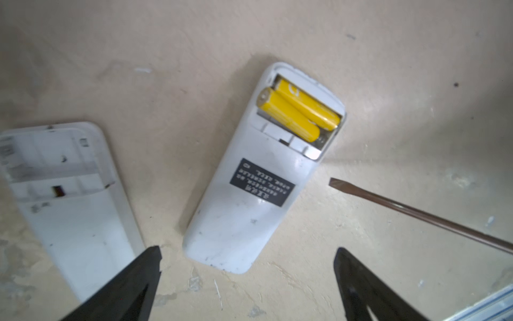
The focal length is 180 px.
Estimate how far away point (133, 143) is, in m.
0.114
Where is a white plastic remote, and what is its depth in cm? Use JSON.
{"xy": [243, 222], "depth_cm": 12.0}
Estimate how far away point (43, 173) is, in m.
0.105
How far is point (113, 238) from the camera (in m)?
0.117
